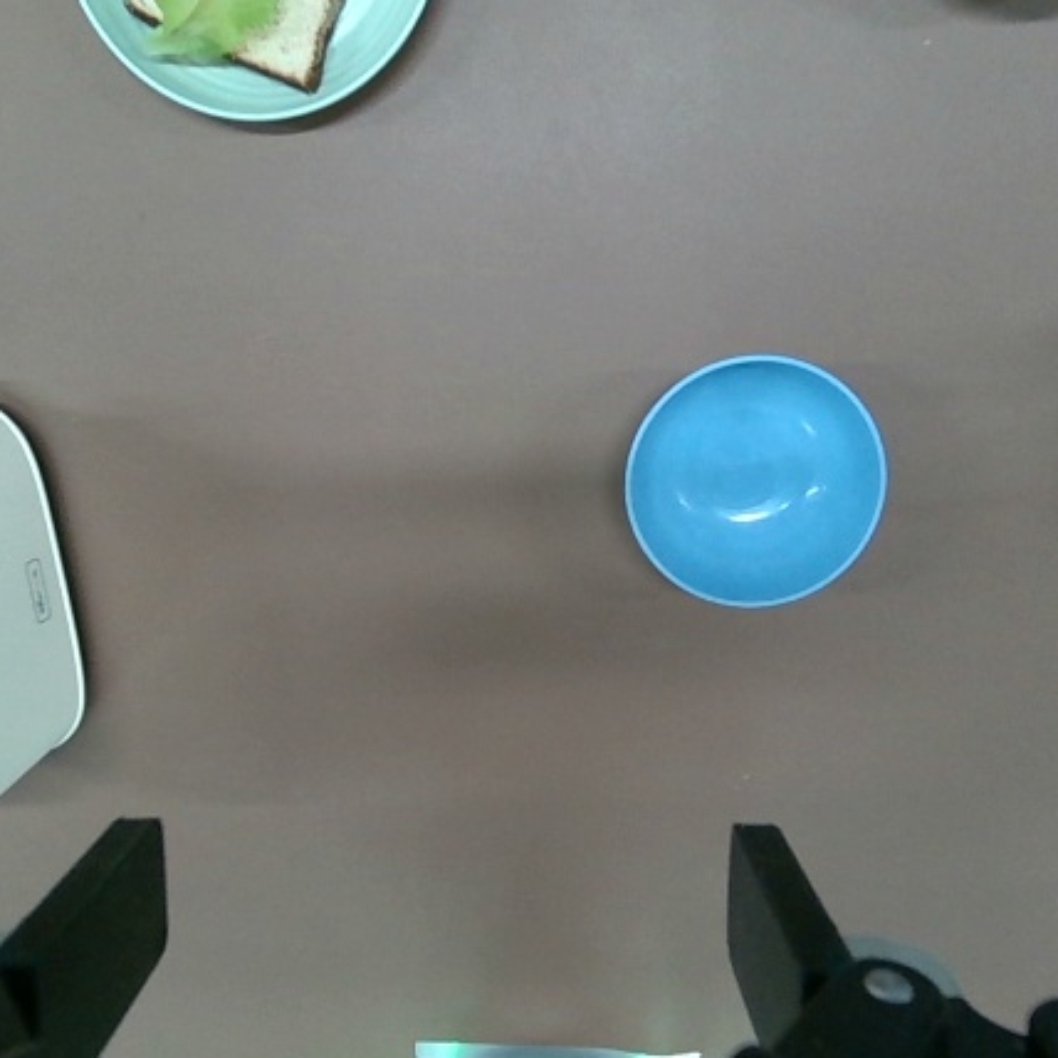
Input: Check whether the blue bowl seen at column 755, row 470 measures more than 26 cm from side to side. (Y/N)
Output: N
Input: Please tell me the depth of the blue bowl seen at column 755, row 470 as seen from the camera.
Output: 53.7 cm
